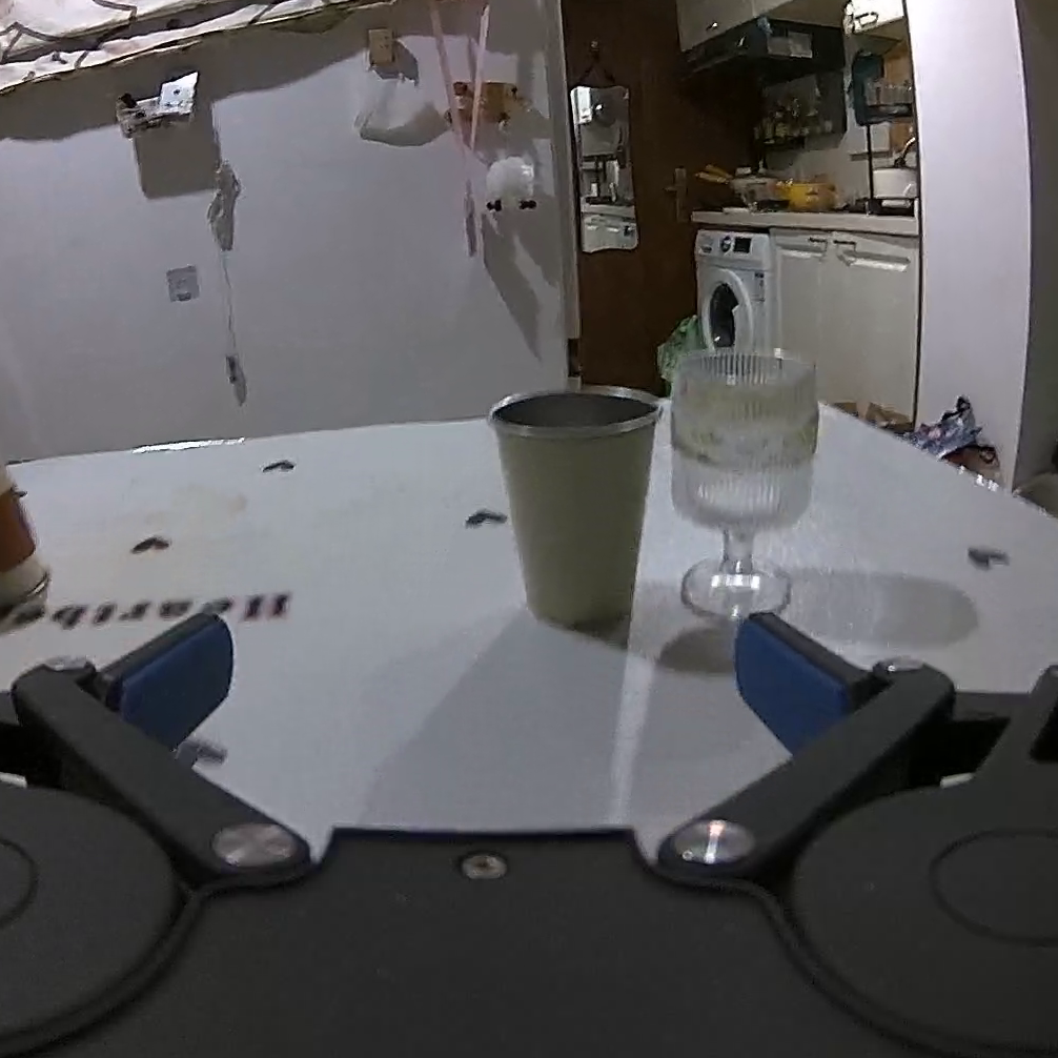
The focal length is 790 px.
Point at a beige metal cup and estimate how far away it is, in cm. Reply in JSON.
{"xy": [573, 502], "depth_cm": 35.8}
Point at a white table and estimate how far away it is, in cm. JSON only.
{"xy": [367, 708], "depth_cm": 32.3}
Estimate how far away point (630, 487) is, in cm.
36.1
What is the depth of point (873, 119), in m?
2.550
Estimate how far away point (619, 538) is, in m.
0.370
